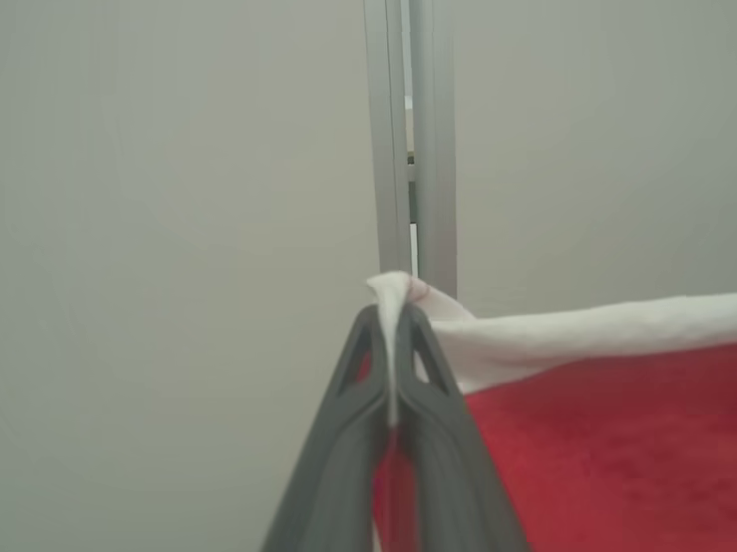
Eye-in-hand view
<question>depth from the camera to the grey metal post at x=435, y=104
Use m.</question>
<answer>0.45 m</answer>
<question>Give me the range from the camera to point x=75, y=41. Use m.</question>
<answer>0.37 m</answer>
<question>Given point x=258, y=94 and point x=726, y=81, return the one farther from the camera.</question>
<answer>point x=726, y=81</answer>
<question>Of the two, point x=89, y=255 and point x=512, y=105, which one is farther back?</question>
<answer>point x=512, y=105</answer>
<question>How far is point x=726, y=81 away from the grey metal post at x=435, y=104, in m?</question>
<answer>0.34 m</answer>
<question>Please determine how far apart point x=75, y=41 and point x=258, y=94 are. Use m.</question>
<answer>0.14 m</answer>
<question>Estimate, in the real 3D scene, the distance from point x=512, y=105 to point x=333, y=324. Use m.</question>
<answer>0.27 m</answer>
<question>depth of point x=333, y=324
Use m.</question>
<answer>0.45 m</answer>
